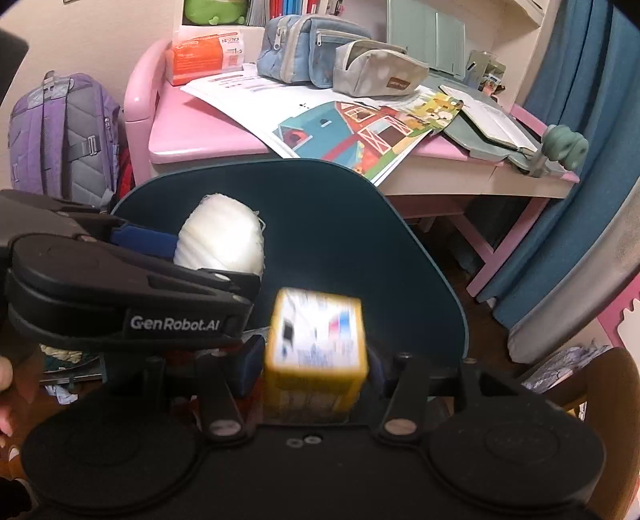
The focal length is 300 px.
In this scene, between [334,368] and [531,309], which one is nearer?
[334,368]

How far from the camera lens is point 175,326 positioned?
84mm

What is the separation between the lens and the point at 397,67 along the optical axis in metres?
0.334

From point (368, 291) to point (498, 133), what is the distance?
432 mm

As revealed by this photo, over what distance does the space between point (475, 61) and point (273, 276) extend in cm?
101.3

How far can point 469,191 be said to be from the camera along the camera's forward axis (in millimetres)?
487

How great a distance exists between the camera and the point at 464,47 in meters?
0.628

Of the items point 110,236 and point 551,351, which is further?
point 551,351

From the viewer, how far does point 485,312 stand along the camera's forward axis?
116.4cm

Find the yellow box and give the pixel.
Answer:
(316, 352)

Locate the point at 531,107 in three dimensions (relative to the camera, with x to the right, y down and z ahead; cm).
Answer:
(79.0, -60.6, 74.5)

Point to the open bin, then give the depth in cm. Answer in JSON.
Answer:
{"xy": [360, 224], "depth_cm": 27.6}

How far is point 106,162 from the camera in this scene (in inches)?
21.45

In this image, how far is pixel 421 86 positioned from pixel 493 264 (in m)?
0.884

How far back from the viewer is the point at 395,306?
25.6 centimetres

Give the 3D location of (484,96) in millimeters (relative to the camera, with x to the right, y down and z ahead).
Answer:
(496, -518, 658)

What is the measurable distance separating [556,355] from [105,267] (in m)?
1.144

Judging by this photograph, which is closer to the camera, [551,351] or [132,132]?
[132,132]

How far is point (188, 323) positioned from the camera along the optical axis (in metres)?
0.089
